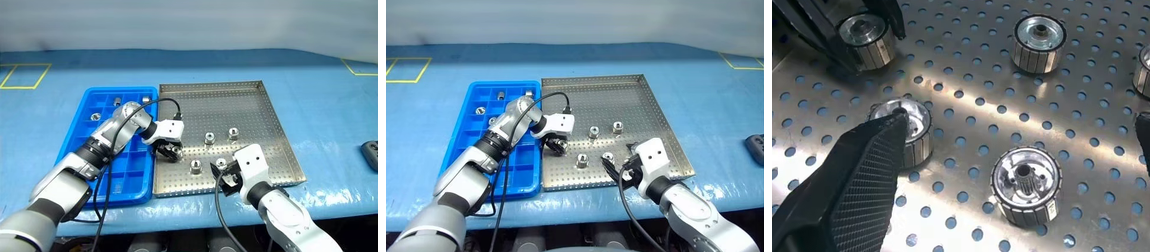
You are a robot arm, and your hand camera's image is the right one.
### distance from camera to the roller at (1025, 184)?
That's 0.180 meters.

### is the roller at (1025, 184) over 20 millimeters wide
Yes.

